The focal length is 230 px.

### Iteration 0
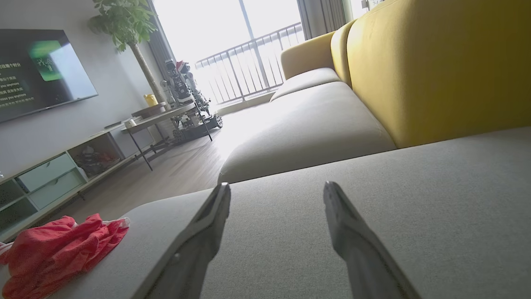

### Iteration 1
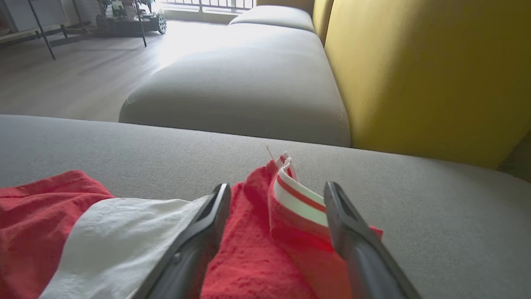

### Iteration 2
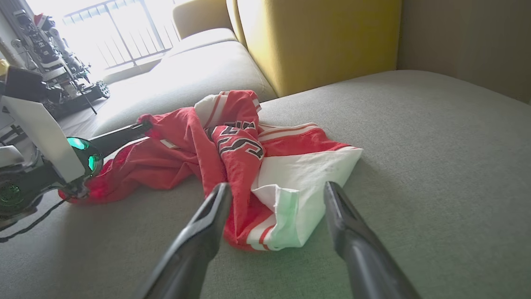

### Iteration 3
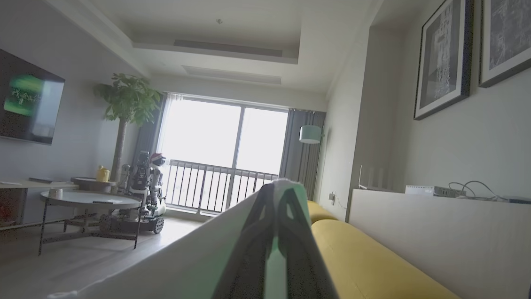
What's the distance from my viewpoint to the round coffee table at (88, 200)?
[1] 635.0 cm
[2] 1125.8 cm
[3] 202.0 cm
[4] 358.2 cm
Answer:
[3]
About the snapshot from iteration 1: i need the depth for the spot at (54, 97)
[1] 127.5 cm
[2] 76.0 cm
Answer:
[1]
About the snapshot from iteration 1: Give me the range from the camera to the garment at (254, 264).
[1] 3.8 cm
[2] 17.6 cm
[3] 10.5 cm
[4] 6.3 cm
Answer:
[2]
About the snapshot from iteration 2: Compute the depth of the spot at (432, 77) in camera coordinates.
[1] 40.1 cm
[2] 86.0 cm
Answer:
[1]
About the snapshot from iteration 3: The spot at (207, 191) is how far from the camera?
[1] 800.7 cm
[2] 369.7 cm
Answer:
[2]
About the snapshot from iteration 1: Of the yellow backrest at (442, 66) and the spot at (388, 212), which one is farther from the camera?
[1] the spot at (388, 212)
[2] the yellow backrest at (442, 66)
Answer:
[2]
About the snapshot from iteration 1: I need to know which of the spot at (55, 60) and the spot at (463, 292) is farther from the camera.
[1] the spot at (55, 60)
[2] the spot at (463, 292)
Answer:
[1]
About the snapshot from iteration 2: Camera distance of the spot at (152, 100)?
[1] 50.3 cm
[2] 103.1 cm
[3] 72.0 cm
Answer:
[3]
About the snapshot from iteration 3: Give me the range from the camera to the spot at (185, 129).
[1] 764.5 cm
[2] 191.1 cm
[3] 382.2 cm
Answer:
[3]
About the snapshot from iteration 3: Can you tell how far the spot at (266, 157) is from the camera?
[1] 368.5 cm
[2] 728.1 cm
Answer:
[1]
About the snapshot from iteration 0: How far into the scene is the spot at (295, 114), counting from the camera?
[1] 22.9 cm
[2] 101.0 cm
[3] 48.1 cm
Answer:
[2]
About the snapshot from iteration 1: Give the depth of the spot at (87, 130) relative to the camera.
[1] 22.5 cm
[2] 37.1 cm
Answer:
[2]
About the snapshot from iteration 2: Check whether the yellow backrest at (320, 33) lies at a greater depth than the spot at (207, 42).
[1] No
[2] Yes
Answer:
[1]
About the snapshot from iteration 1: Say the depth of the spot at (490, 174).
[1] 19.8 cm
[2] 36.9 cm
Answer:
[2]
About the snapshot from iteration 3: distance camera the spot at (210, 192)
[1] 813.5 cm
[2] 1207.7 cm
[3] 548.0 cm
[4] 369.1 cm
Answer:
[4]
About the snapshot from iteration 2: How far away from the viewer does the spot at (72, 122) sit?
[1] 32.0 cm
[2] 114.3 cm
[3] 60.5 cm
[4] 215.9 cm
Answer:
[4]
